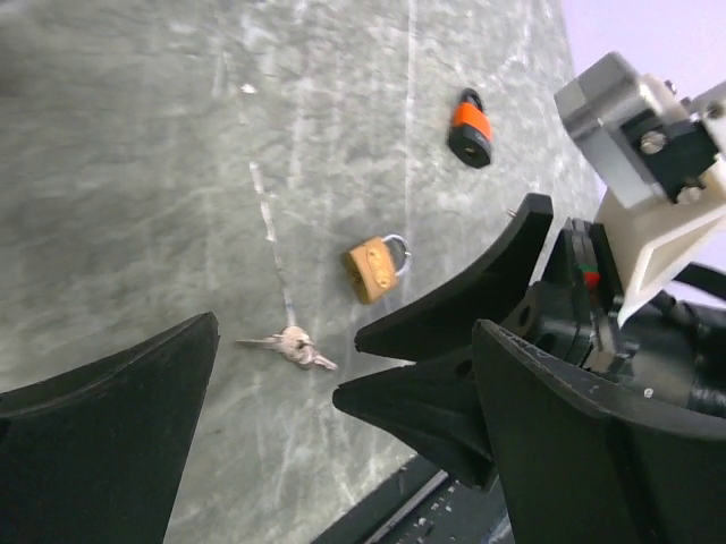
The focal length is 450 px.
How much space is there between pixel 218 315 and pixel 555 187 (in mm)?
471

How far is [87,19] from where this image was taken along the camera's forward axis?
19.4 centimetres

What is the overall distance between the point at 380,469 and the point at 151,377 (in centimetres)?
22.1

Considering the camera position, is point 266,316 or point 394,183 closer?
point 266,316

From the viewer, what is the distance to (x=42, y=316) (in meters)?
0.17

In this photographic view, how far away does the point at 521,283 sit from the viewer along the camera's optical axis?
200 mm

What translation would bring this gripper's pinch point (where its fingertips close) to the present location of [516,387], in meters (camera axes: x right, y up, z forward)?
(0.043, -0.009, -0.044)

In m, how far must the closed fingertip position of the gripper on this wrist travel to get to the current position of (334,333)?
0.13

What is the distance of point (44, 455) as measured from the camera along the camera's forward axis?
0.228 feet

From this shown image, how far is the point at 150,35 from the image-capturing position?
0.21 m

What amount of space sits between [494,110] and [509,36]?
0.392ft

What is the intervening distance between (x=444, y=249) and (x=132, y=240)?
24.0 cm

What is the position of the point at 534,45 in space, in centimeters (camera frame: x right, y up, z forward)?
(22.0, 29.0, 55.8)

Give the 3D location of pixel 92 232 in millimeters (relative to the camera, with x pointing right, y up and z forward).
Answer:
(-114, 18, 187)

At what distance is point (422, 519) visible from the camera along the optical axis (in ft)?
1.02

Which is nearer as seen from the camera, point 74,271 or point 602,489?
point 602,489

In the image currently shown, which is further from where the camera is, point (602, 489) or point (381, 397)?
point (381, 397)

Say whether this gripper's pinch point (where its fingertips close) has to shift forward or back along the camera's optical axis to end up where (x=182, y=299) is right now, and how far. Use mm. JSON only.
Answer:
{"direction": "forward", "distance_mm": 62}

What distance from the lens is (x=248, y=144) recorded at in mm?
246

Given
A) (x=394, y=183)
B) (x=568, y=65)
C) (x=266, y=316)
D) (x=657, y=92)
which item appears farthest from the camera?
(x=568, y=65)

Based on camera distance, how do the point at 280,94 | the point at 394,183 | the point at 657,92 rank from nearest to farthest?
the point at 657,92 → the point at 280,94 → the point at 394,183

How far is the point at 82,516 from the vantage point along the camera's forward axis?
8.0 cm

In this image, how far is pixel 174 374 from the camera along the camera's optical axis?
116 millimetres

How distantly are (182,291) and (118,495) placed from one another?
0.13 metres

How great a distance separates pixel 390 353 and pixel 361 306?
56 mm

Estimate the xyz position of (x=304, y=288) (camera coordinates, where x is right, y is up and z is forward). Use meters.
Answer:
(-0.033, -0.008, 0.262)

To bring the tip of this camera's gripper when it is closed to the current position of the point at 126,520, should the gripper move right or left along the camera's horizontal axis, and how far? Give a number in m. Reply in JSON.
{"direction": "left", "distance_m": 0.044}
